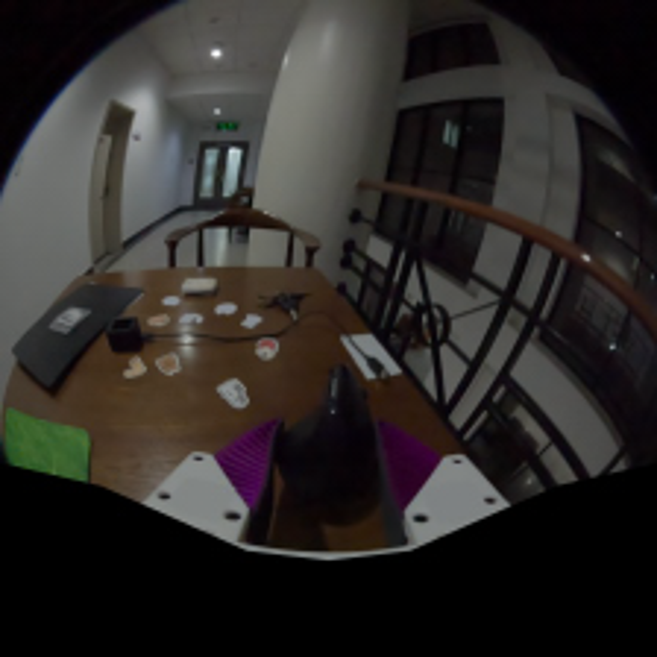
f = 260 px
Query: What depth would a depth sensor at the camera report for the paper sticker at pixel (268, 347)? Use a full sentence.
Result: In camera coordinates, the paper sticker at pixel (268, 347) has a depth of 35.5 cm.
